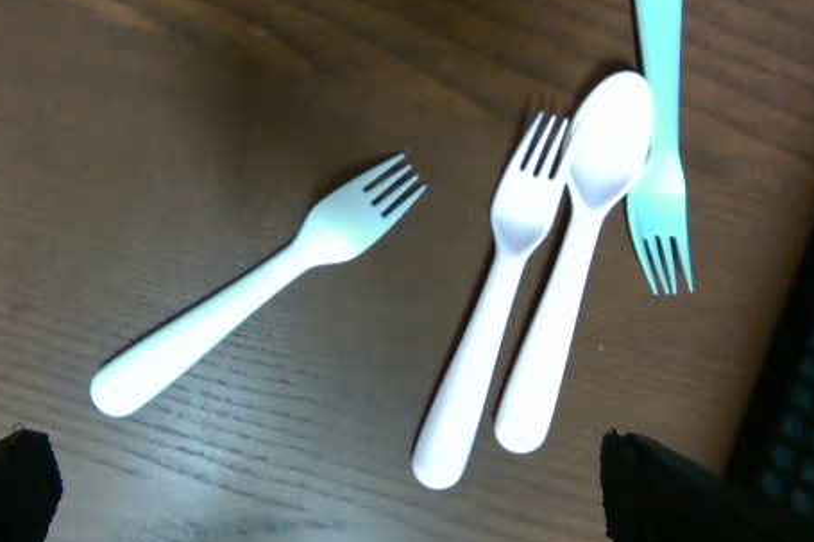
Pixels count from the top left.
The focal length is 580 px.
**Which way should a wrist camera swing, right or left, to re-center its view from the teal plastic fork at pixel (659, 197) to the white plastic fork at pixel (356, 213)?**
Left

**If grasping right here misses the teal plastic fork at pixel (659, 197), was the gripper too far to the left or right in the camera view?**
Left

